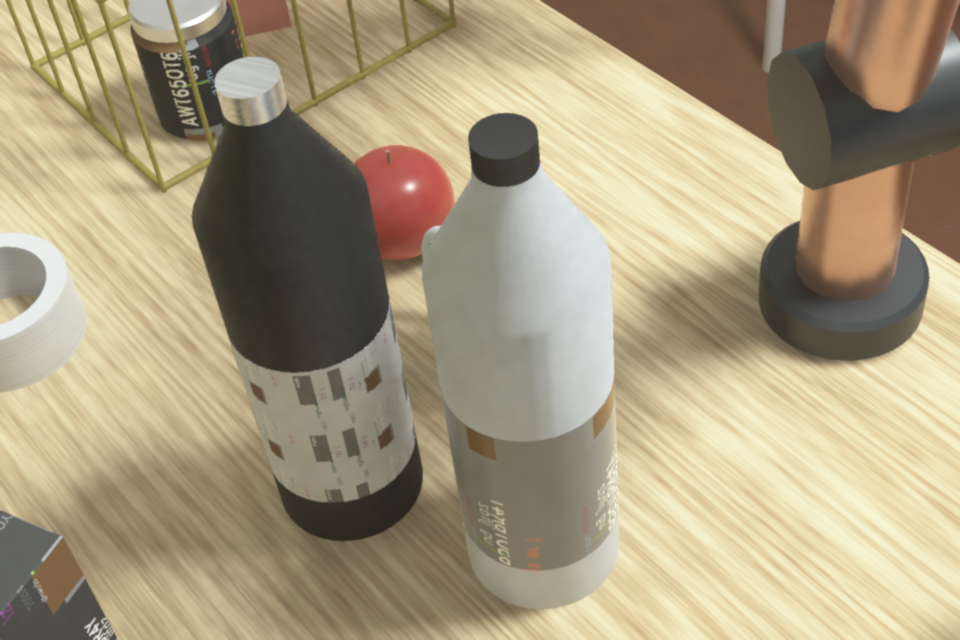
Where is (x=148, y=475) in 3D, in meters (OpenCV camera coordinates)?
(-0.206, 0.097, 0.906)

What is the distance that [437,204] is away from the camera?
973 mm

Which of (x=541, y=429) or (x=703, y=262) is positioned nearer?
(x=541, y=429)

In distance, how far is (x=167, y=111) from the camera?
1.10 metres

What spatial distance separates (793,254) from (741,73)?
1471 millimetres

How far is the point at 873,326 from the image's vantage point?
0.89m

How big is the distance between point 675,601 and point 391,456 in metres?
0.18

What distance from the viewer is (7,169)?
3.664 ft

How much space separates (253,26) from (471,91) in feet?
0.66

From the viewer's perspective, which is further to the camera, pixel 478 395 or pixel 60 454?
pixel 60 454

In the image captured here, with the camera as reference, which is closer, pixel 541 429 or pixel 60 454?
pixel 541 429

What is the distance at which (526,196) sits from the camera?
24.65 inches

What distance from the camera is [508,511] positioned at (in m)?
0.75

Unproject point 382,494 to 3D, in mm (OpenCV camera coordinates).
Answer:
(-56, 100, 839)

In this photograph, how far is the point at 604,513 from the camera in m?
0.78

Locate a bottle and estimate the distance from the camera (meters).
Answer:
(526, 373), 0.666 meters

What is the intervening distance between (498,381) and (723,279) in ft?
1.13

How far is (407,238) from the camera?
0.97 m
